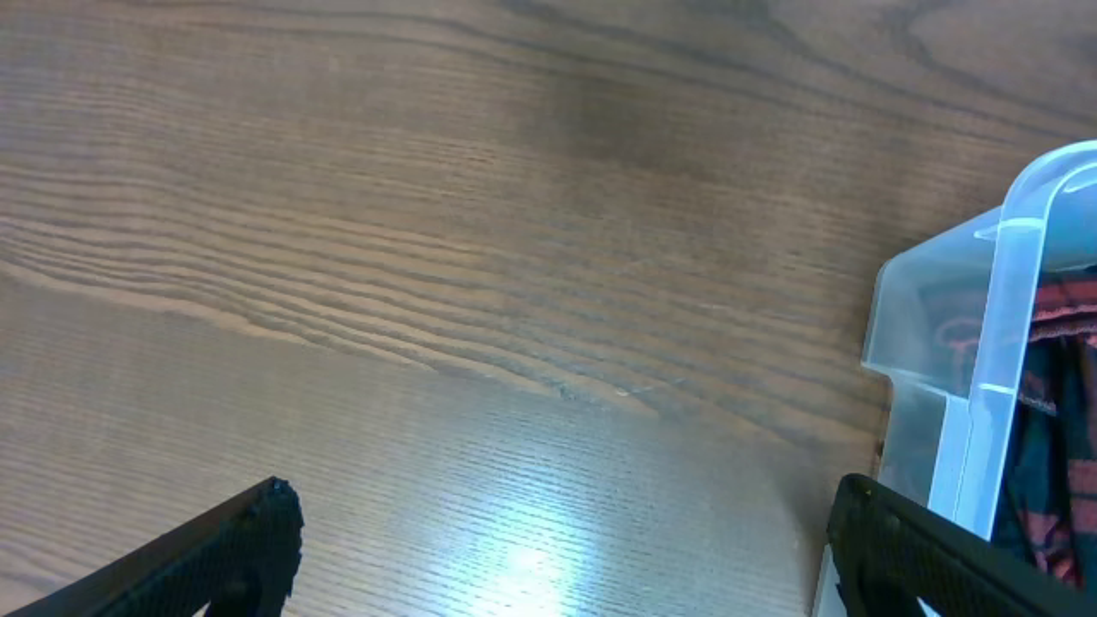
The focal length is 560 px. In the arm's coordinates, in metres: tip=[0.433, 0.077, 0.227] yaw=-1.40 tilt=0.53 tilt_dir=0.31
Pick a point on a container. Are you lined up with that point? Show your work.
Container: pixel (981, 264)
Spot straight below the gripper: (581, 393)
Gap right in the picture ≈ 0.154 m
Gap up in the picture ≈ 0.061 m
Picture right, in the arm's axes = (cos(yaw), sin(yaw)) = (cos(-1.40), sin(-1.40)) = (0.170, -0.985)
Picture up, in the arm's axes = (-sin(yaw), cos(yaw)) = (0.985, 0.170)
Move = gap right · picture right + gap up · picture up = 0.154 · (0.170, -0.985) + 0.061 · (0.985, 0.170) = (0.086, -0.141) m
Target = tip + move = (0.433, 0.077) + (0.086, -0.141) = (0.519, -0.064) m
Length of the move = √(0.086² + (-0.141)²) = 0.165 m
Lined up (within 0.02 m)? 0.165 ≥ 0.02, so no
